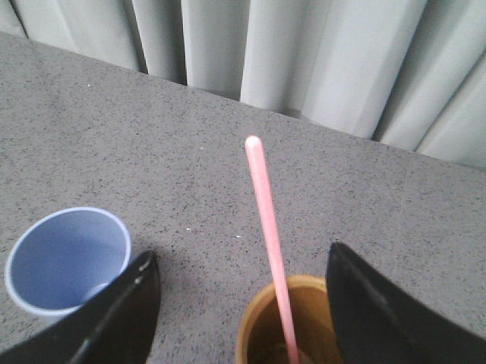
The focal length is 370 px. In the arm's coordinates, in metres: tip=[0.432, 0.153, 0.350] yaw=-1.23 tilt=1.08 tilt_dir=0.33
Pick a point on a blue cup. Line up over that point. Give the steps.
Blue cup: pixel (67, 259)
Where the gripper would land: below the picture
Error right in the picture ≈ -0.137 m
Error up in the picture ≈ 0.089 m
Picture right, in the arm's axes = (cos(yaw), sin(yaw)) = (cos(-1.23), sin(-1.23)) = (0.334, -0.942)
Picture up, in the arm's axes = (-sin(yaw), cos(yaw)) = (0.942, 0.334)
Move = error right * picture right + error up * picture up = -0.137 * (0.334, -0.942) + 0.089 * (0.942, 0.334) = (0.038, 0.159) m
Target = tip + move = (0.432, 0.153) + (0.038, 0.159) = (0.470, 0.312) m
Length of the move = sqrt(0.038^2 + 0.159^2) = 0.163 m
Lined up to begin with (within 0.02 m)? 0.163 >= 0.02, so no
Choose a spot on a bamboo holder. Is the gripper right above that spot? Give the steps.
Bamboo holder: pixel (262, 312)
Where the gripper would land: below the picture
Error right in the picture ≈ 0.009 m
Error up in the picture ≈ 0.032 m
Picture right, in the arm's axes = (cos(yaw), sin(yaw)) = (cos(-1.23), sin(-1.23)) = (0.334, -0.942)
Picture up, in the arm's axes = (-sin(yaw), cos(yaw)) = (0.942, 0.334)
Move = error right * picture right + error up * picture up = 0.009 * (0.334, -0.942) + 0.032 * (0.942, 0.334) = (0.033, 0.002) m
Target = tip + move = (0.432, 0.153) + (0.033, 0.002) = (0.465, 0.155) m
Length of the move = sqrt(0.033^2 + 0.002^2) = 0.033 m
Lined up (within 0.02 m)? 0.033 >= 0.02, so no
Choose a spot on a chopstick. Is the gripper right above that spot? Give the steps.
Chopstick: pixel (269, 235)
Where the gripper would land: below the picture
Error right in the picture ≈ 0.012 m
Error up in the picture ≈ 0.055 m
Picture right, in the arm's axes = (cos(yaw), sin(yaw)) = (cos(-1.23), sin(-1.23)) = (0.334, -0.942)
Picture up, in the arm's axes = (-sin(yaw), cos(yaw)) = (0.942, 0.334)
Move = error right * picture right + error up * picture up = 0.012 * (0.334, -0.942) + 0.055 * (0.942, 0.334) = (0.056, 0.007) m
Target = tip + move = (0.432, 0.153) + (0.056, 0.007) = (0.488, 0.160) m
Length of the move = sqrt(0.056^2 + 0.007^2) = 0.056 m
Lined up (within 0.02 m)? 0.056 >= 0.02, so no
